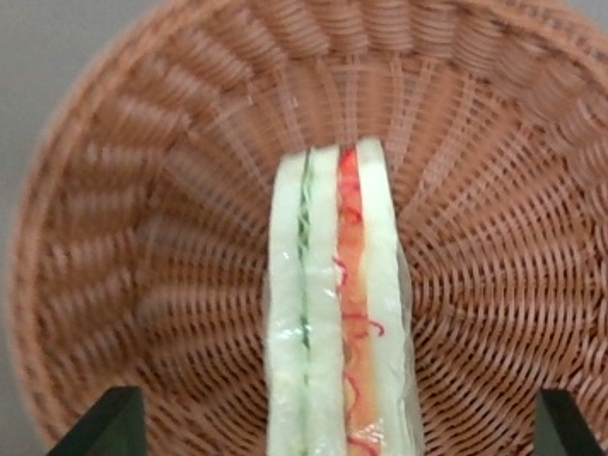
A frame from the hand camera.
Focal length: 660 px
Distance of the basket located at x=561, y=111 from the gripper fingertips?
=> The gap is 17.5 cm.
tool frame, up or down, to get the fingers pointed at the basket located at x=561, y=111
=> It's up in the gripper's frame.
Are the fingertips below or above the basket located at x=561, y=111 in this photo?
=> The fingertips appear below the basket located at x=561, y=111 in the photo.
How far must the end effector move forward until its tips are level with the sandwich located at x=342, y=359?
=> About 6.1 cm along the axis.
